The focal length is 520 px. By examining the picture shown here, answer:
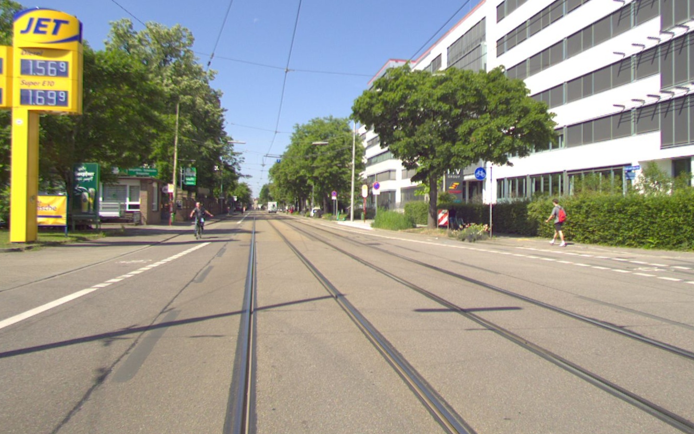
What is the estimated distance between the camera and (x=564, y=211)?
19.6m

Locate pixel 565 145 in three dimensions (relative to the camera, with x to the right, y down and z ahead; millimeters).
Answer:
(15563, -4919, 35763)

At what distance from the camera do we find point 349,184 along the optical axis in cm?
6075

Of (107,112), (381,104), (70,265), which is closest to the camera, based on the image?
(70,265)

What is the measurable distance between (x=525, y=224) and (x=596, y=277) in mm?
14945

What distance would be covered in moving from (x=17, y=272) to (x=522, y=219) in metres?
21.2

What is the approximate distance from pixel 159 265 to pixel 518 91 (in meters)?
19.5

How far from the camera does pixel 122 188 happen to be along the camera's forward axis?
39282 millimetres

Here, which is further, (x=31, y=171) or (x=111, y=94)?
(x=111, y=94)

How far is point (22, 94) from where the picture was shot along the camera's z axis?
18.5m

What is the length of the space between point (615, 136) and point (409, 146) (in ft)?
43.1

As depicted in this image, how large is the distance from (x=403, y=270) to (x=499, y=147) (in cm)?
1166

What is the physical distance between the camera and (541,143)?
82.1 feet

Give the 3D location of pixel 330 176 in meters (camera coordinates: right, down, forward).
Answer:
(-1.83, -4.71, 61.78)

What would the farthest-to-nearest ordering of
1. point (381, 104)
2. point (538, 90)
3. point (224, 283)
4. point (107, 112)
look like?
point (538, 90) > point (107, 112) > point (381, 104) > point (224, 283)

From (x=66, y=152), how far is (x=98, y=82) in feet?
13.2

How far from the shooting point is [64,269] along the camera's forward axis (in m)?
13.9

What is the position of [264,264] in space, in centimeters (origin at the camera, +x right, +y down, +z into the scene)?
(-222, 125, 1447)

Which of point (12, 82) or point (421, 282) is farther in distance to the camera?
point (12, 82)

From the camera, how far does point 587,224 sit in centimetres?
2046

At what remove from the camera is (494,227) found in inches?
1157

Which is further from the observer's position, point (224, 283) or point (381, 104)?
point (381, 104)

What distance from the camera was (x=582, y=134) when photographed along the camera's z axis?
1329 inches
